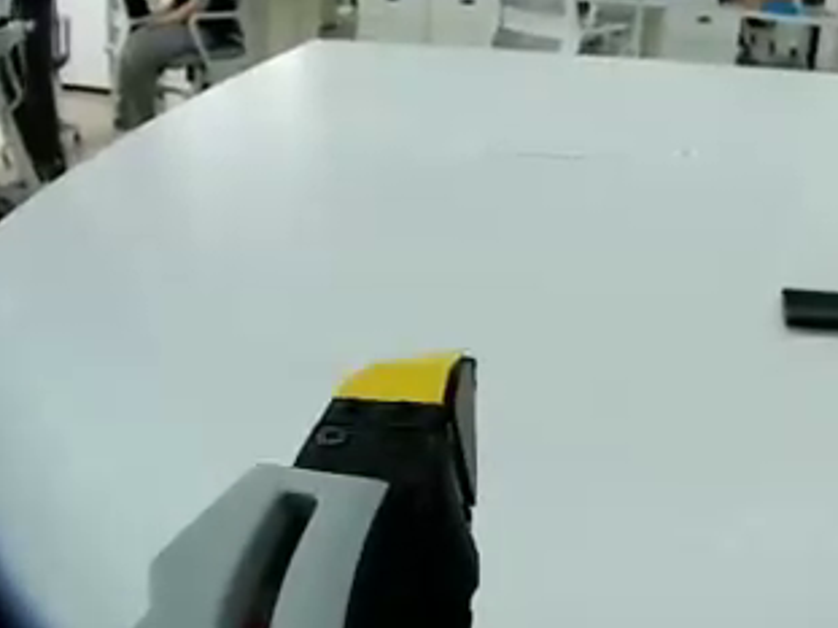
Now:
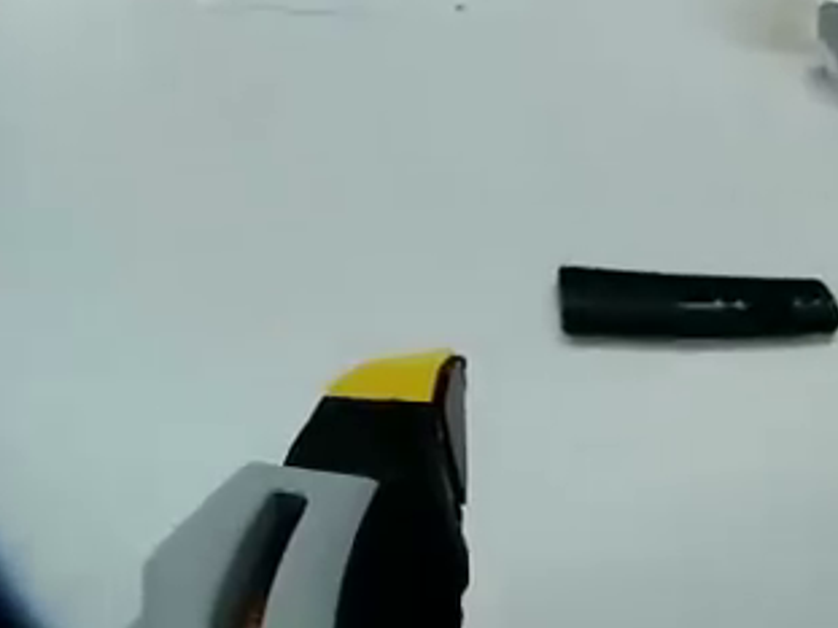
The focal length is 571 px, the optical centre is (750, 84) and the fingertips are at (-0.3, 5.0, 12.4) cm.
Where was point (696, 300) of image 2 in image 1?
out of view
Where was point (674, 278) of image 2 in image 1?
out of view
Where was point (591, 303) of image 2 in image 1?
[805, 311]
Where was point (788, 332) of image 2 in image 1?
out of view
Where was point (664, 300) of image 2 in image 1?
out of view
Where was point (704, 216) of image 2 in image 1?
out of view
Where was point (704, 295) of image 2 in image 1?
out of view
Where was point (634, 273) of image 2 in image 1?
out of view
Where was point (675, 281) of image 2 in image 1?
out of view
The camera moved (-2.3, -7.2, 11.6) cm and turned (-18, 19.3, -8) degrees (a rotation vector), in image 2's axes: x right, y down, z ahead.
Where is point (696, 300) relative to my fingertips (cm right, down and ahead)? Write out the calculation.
Same point in image 1: out of view, so can't triangulate
Depth by eye: about 26.2 cm
Right of the camera: about -2.6 cm
Down from the camera: about 10.4 cm
From the fingertips = (right, down, depth) - fingertips = (-2.6, 10.4, 26.2) - (-0.3, 5.0, 12.4) = (-2.3, 5.4, 13.8) cm
If I closed now, would that point be between the fingertips? no
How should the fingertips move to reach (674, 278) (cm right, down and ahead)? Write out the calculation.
Same point in image 1: out of view, so can't triangulate
Depth by eye: about 26.9 cm
Right of the camera: about -3.7 cm
Down from the camera: about 9.6 cm
From the fingertips = (right, down, depth) - fingertips = (-3.7, 9.6, 26.9) - (-0.3, 5.0, 12.4) = (-3.4, 4.6, 14.5) cm
If I closed now, would that point be between the fingertips? no
